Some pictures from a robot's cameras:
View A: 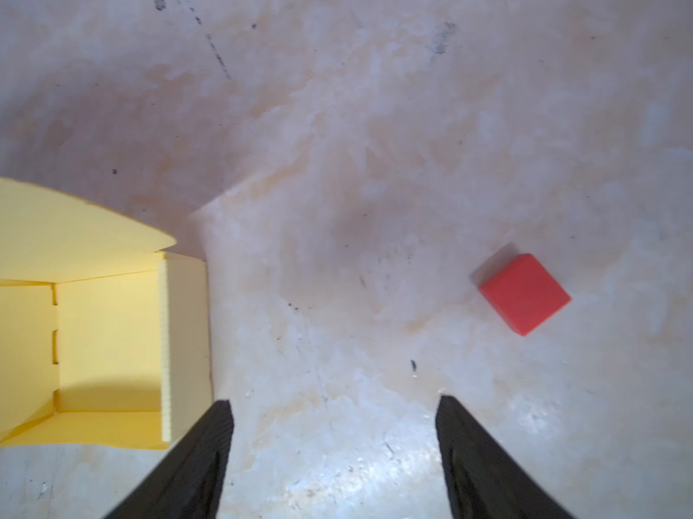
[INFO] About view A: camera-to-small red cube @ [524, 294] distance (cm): 16.0
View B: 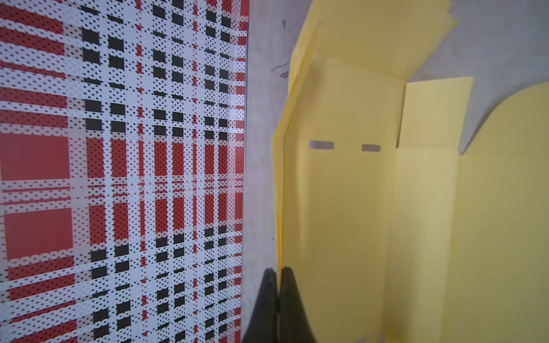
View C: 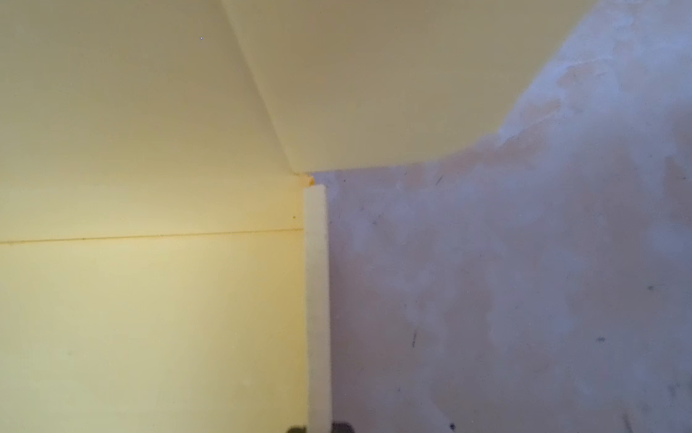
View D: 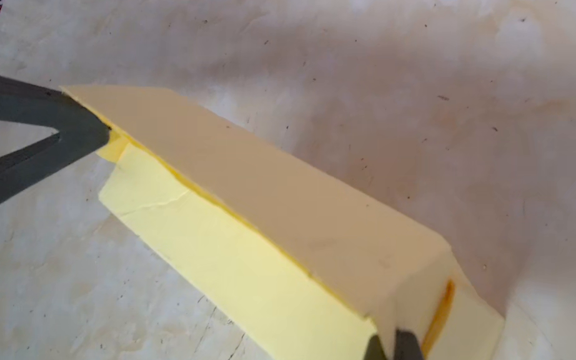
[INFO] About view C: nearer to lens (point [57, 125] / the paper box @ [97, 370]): point [57, 125]
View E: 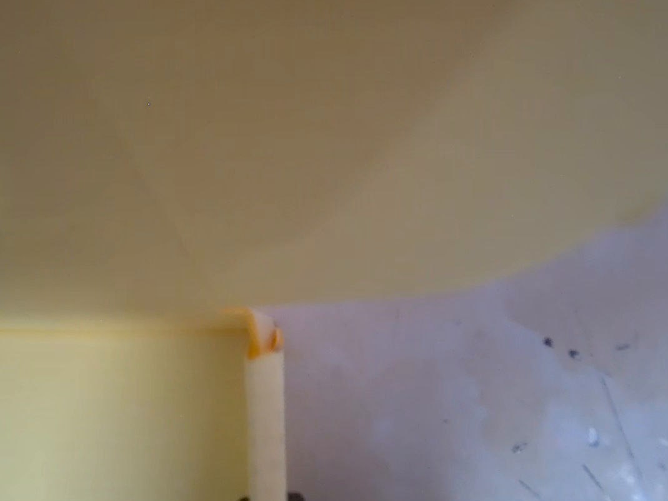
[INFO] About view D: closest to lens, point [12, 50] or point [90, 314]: point [90, 314]
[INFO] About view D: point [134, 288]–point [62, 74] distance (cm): 25.6
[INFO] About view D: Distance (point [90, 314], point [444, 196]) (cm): 28.5
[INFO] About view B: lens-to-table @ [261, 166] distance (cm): 38.4
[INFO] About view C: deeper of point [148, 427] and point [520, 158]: point [520, 158]
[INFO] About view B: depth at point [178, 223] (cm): 44.1
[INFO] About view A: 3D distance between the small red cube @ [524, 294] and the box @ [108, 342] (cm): 29.4
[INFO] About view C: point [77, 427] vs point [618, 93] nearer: point [77, 427]
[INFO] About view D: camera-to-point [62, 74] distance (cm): 48.9
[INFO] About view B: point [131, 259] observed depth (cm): 39.4
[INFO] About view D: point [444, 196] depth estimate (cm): 20.9
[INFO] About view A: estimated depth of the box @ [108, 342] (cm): 22.3
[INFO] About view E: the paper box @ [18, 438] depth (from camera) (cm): 9.4
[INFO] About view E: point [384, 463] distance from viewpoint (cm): 10.0
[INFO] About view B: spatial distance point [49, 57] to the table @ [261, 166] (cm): 37.8
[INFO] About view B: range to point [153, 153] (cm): 40.5
